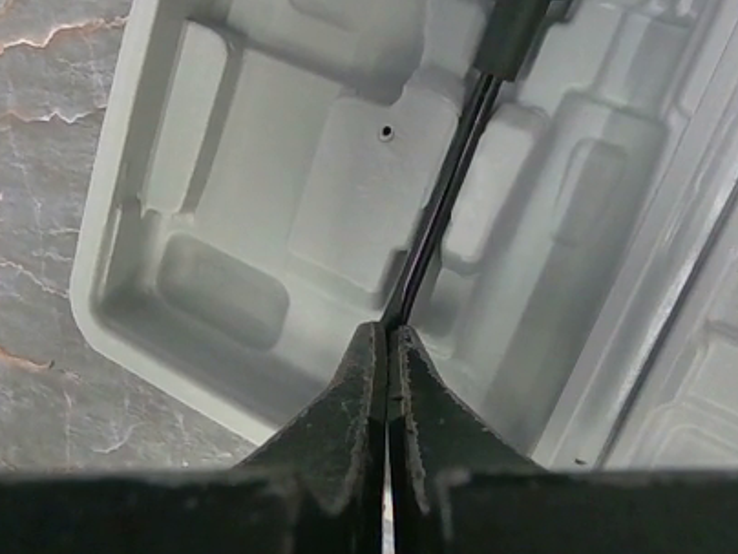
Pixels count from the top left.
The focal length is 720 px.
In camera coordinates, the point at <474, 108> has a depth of 138 mm.
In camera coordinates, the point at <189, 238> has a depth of 184 mm.
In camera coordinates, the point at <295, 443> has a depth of 88 mm.
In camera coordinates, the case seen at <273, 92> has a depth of 169 mm.
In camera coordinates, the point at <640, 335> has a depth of 132 mm.
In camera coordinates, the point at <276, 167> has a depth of 170 mm.
